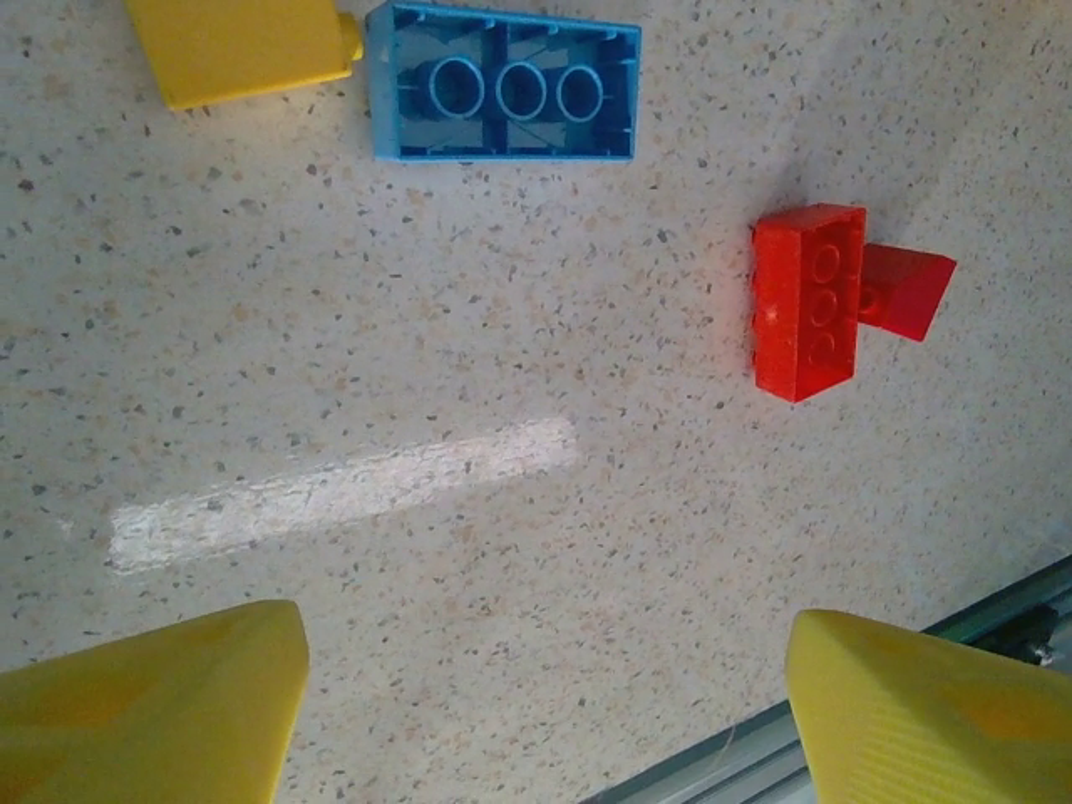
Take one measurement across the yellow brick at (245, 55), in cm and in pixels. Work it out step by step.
Actual size: about 4.3 cm
Edges: (146, 55), (362, 55)
Size in pixels = 362 - 146 = 216 px
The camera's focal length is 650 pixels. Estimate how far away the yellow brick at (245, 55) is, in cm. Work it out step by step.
Depth = focal length * actual size / size in pixels = 650 * 4.3 / 216 = 12.9 cm
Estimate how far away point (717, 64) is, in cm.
19.9
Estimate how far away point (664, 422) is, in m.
0.241
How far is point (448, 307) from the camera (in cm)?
18.6
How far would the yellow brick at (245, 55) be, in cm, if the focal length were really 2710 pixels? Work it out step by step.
Depth = focal length * actual size / size in pixels = 2710 * 4.3 / 216 = 53.9 cm
